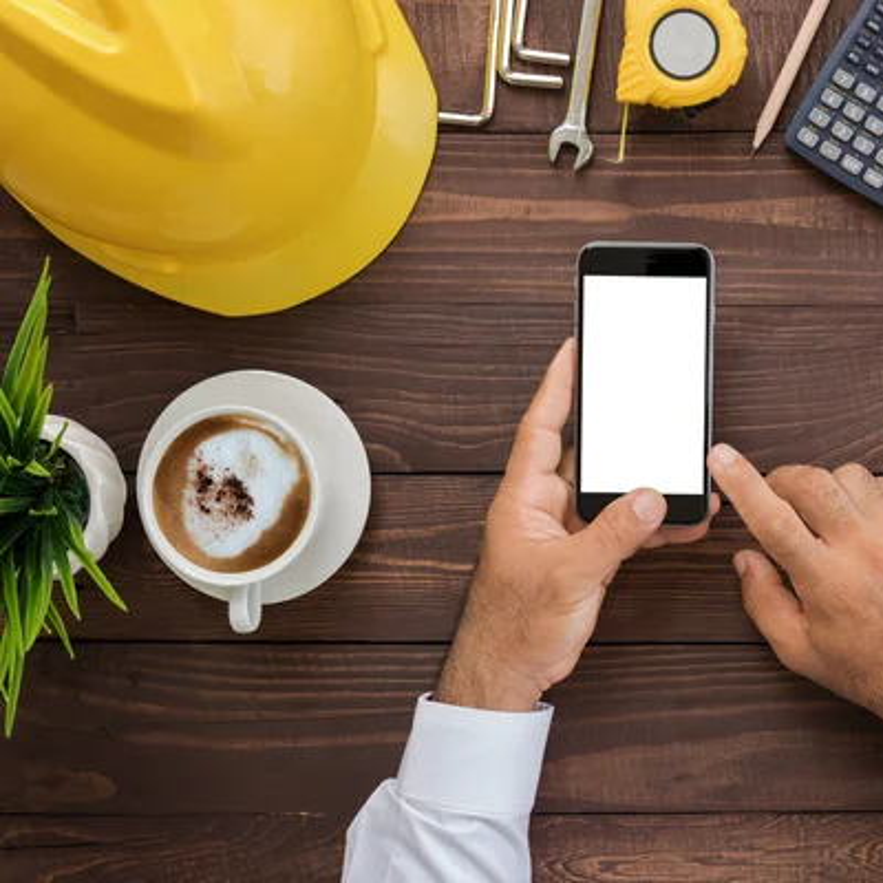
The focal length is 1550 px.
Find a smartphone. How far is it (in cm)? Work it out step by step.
Location: (643, 376)
Edge pixels: (645, 243), (665, 522)
Span in the image = √((665 − 645)² + (522 − 243)²) = 280 px
True span ≈ 14.7 cm
Distance from the camera = focal length × true span / span in the image = 1550 × 14.7 / 280 = 81.4 cm
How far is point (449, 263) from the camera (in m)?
0.861
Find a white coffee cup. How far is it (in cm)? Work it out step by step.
Location: (215, 579)
Edge pixels: (215, 407), (243, 632)
Span in the image = √((243 − 215)² + (632 − 407)²) = 227 px
True span ≈ 11.5 cm
Distance from the camera = focal length × true span / span in the image = 1550 × 11.5 / 227 = 78.5 cm
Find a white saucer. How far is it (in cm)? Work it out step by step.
Location: (325, 455)
Edge pixels: (230, 374), (347, 559)
Span in the image = √((347 − 230)² + (559 − 374)²) = 219 px
True span ≈ 12.0 cm
Distance from the camera = focal length × true span / span in the image = 1550 × 12.0 / 219 = 84.9 cm
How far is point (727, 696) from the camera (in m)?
0.868
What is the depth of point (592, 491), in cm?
81.9
